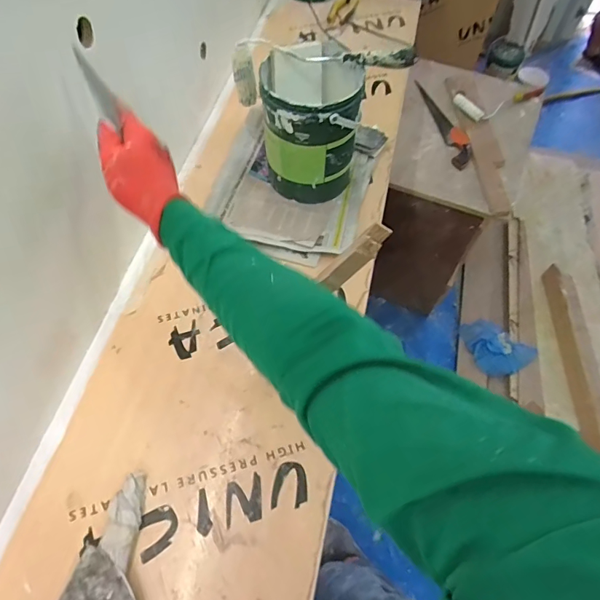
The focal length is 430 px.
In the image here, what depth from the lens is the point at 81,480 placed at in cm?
58.8

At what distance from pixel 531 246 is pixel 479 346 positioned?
660 mm

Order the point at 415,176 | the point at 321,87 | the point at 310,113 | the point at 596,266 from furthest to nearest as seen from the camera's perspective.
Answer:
1. the point at 596,266
2. the point at 415,176
3. the point at 321,87
4. the point at 310,113

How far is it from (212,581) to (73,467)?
0.817 ft

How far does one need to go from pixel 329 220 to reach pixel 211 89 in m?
0.456

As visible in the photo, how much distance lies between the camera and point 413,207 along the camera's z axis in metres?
1.252

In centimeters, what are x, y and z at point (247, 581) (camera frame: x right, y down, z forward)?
(-6.5, 35.0, 53.0)

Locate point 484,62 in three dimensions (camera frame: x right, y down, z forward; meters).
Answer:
(0.958, -1.230, 2.209)

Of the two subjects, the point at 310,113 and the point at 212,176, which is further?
the point at 212,176

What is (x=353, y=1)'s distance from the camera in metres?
1.215

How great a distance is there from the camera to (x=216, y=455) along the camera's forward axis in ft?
1.976

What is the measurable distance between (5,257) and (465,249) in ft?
4.025

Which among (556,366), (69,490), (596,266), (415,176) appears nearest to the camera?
(69,490)

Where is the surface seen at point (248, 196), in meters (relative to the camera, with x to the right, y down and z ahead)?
(-0.100, -0.201, 0.831)

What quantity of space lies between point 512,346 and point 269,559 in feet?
4.369

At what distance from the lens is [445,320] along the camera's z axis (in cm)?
174.3

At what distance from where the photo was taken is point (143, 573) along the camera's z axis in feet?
1.746

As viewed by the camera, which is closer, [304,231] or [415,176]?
[304,231]

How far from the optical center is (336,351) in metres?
0.340

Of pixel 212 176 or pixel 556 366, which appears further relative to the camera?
pixel 556 366

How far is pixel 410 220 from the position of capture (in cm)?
131.0

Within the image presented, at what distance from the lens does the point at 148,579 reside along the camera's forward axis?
1.737 ft

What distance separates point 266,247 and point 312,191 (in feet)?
0.452
